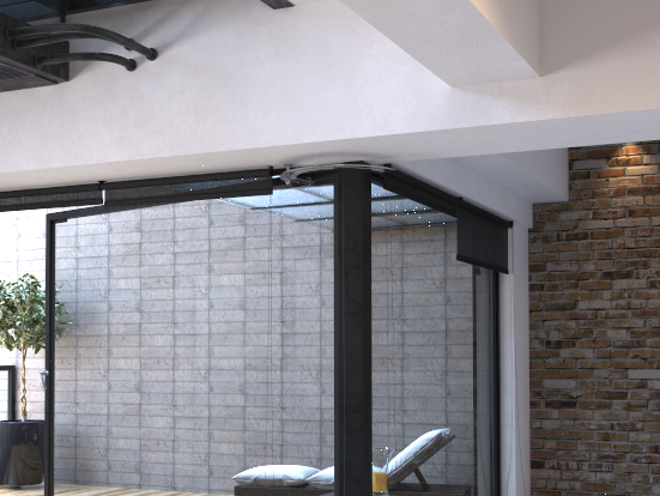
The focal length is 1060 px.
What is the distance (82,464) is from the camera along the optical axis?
21.0ft

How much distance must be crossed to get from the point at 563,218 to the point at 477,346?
53.9 inches

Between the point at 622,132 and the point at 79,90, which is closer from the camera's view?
the point at 622,132

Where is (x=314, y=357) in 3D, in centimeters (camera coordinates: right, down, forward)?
(-8, 54, 524)

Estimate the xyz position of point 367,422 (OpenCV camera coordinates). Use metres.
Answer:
(0.18, 0.83, 5.04)

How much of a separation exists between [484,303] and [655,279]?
127cm

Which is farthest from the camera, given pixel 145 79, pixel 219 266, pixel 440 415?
pixel 440 415

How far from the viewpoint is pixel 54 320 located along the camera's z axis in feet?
21.9

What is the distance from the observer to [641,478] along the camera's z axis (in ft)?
24.4

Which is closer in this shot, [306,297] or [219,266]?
[306,297]

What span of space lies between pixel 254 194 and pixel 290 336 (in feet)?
2.41

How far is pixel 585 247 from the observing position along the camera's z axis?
774cm

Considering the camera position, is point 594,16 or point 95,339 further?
point 95,339

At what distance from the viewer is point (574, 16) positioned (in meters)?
4.28

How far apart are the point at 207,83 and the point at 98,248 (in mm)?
1893

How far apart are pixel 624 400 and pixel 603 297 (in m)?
0.74

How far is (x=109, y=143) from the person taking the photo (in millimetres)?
5097

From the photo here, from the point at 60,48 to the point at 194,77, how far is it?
2.44 ft

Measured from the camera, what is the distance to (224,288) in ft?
18.7

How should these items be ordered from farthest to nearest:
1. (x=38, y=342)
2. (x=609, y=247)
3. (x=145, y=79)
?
(x=38, y=342) → (x=609, y=247) → (x=145, y=79)

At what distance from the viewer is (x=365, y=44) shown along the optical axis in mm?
4613

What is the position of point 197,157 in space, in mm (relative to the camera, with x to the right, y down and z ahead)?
(-625, -423, 4998)

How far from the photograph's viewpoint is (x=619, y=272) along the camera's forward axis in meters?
7.63
